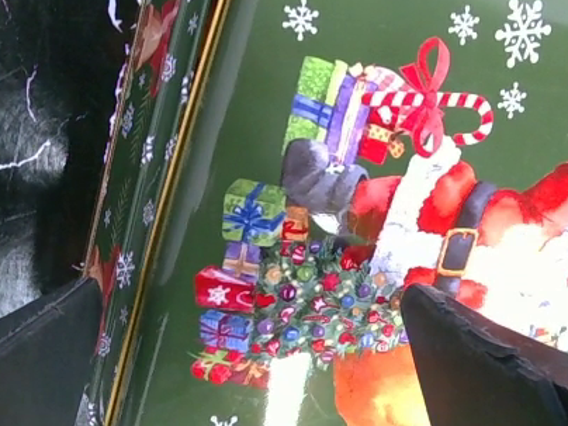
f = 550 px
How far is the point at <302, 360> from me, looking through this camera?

The camera is 14.7 centimetres from the point at <302, 360>.

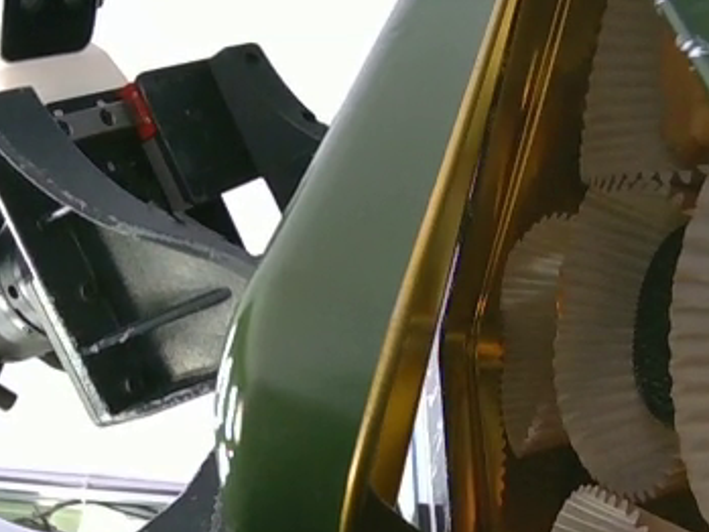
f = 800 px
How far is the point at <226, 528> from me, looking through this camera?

The camera is 8.8 centimetres from the point at <226, 528>.

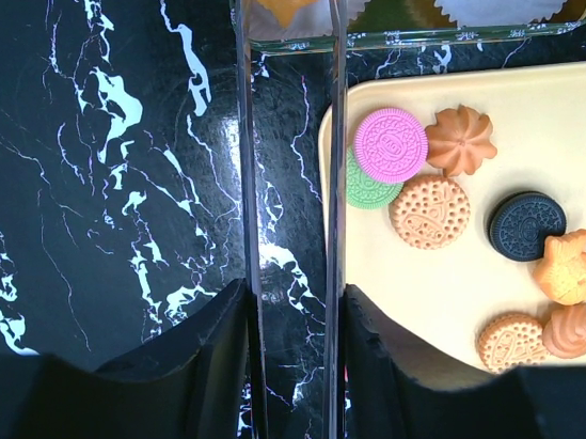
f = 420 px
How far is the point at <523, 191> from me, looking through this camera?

The camera is 26.1 centimetres from the point at <523, 191>.

